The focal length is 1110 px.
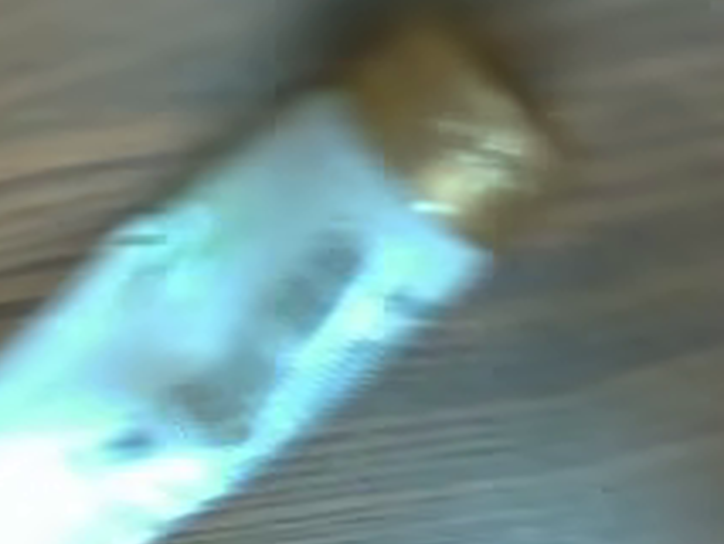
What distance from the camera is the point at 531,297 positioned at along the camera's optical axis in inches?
10.40

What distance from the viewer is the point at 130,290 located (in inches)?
9.16

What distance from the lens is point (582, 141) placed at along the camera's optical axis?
0.831 ft

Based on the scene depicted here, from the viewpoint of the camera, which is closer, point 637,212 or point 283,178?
point 283,178

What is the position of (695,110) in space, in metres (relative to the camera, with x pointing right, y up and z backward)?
(0.073, 0.036, -0.250)

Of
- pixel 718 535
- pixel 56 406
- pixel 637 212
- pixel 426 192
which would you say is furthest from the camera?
pixel 718 535

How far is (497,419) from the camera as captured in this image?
0.898 feet

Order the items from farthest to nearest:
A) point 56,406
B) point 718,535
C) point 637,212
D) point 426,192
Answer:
1. point 718,535
2. point 637,212
3. point 56,406
4. point 426,192

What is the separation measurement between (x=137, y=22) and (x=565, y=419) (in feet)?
0.455

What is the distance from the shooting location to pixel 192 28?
0.248m

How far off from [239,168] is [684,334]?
0.372 ft

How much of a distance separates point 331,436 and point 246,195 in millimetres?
80

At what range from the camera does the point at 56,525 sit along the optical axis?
0.812 feet

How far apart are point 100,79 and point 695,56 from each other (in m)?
0.134

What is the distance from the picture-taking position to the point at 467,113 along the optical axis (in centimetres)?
21.2

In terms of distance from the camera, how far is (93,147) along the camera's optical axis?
0.257m

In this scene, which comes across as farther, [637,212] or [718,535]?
[718,535]

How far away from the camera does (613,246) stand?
26.0 centimetres

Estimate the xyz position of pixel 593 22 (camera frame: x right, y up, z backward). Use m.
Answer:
(0.050, 0.055, -0.245)

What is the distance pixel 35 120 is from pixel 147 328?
2.48 inches

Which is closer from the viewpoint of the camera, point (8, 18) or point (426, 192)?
point (426, 192)

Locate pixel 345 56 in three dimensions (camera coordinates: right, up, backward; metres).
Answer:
(-0.004, 0.049, -0.249)

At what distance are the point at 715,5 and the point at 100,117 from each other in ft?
0.459
